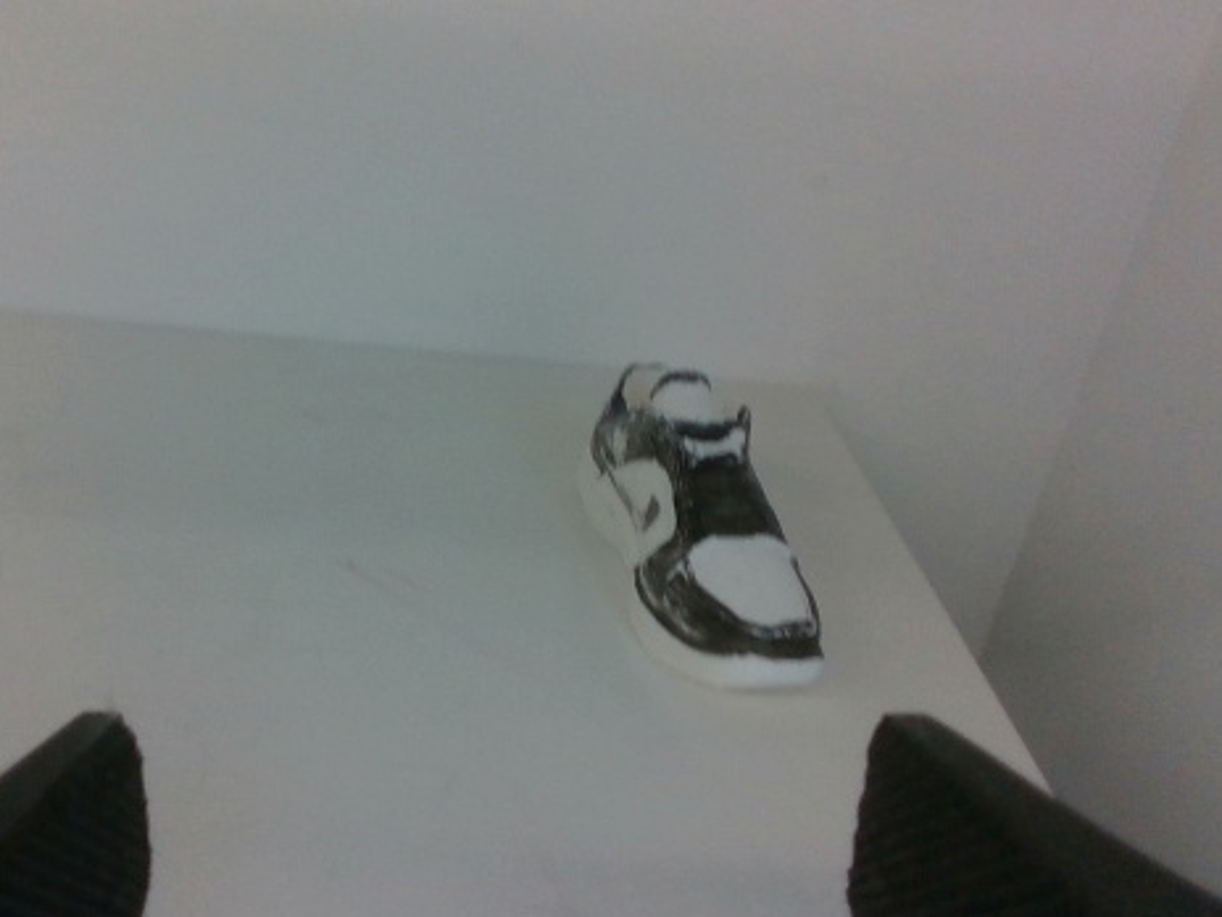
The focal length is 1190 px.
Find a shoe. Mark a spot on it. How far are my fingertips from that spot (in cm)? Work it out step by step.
Where the fingertips would meet: pixel (512, 789), depth ≈ 11.9 cm
Shoe: pixel (670, 488), depth ≈ 43.2 cm
Ahead = object depth - fingertip depth = 43.2 - 11.9 = 31.3 cm
Right of the fingertips ≈ 7.5 cm
Down from the fingertips ≈ -2.5 cm
Straight-line distance = √(ahead² + right² + down²) = √(31.3² + 7.5² + (-2.5)²) = 32.3 cm
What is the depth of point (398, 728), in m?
0.384
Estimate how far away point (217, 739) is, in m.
0.371
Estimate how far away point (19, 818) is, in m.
0.088
